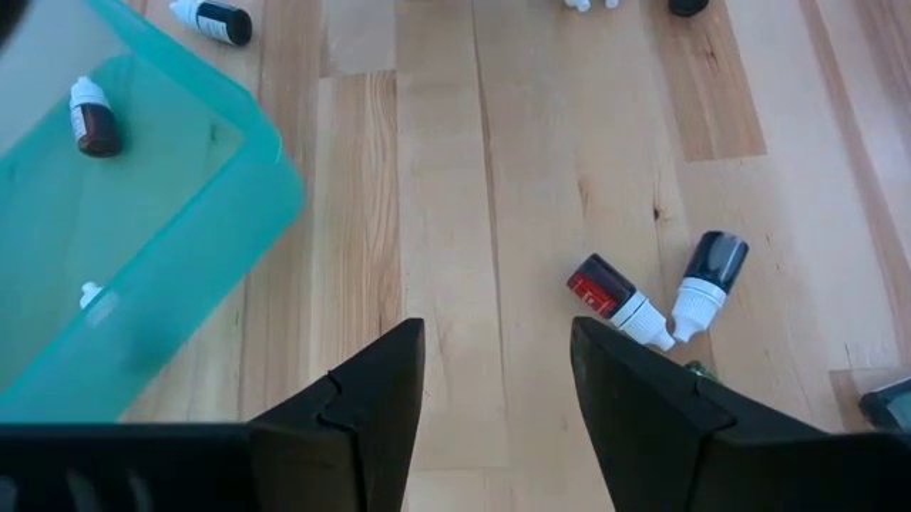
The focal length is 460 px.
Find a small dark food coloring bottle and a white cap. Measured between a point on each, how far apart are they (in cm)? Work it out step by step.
Small dark food coloring bottle: at (93, 121), depth: about 24.1 cm
White cap: at (701, 296), depth: about 18.7 cm
Offset in the image plane: about 30.5 cm
Depth offset = 24.1 - 18.7 = 5.4 cm
Distance = sqrt(offset in the image plane^2 + depth offset^2) = sqrt(30.5^2 + 5.4^2) = 31.0 cm
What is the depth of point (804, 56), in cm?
22.9
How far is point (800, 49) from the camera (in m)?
0.230
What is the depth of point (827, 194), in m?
0.209
